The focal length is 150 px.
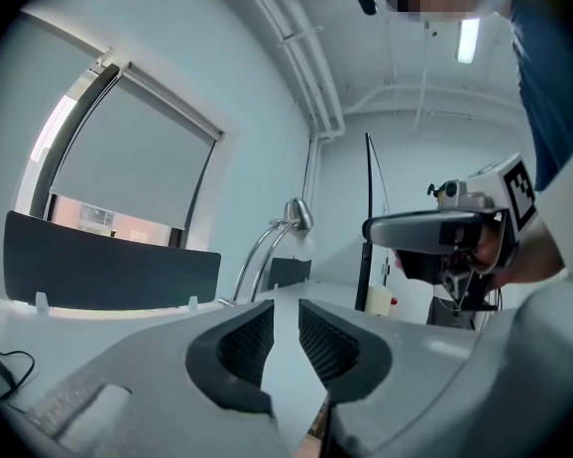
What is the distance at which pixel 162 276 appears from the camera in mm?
436

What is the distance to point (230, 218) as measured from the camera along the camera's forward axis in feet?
2.648

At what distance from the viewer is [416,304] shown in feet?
3.828

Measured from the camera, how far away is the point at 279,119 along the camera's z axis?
1176mm

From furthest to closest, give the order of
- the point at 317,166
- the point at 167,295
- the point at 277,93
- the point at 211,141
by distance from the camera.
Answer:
the point at 317,166 > the point at 277,93 > the point at 211,141 > the point at 167,295

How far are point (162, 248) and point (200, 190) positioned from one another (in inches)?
19.17

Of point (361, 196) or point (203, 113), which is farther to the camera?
point (361, 196)

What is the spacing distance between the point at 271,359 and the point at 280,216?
1049mm

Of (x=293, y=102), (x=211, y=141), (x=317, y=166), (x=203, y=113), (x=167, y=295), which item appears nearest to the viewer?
(x=167, y=295)

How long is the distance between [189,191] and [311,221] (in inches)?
31.68

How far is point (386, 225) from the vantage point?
0.108 metres

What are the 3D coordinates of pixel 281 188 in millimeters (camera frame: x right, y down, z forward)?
(-49, -348, 1269)

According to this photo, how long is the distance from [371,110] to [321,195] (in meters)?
1.600

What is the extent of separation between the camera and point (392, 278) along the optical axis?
1348 mm

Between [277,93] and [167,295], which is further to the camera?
[277,93]

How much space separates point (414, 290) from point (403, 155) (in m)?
1.679

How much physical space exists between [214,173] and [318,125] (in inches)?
66.83

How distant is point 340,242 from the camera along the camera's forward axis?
1.654 metres

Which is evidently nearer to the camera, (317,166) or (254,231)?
(254,231)

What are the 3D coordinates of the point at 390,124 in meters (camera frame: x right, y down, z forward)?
(1.532, -1.574, 1.673)

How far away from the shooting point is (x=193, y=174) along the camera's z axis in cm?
77.9

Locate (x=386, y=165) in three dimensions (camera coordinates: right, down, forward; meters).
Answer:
(1.270, -0.825, 1.606)

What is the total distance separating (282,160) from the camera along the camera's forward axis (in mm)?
1257
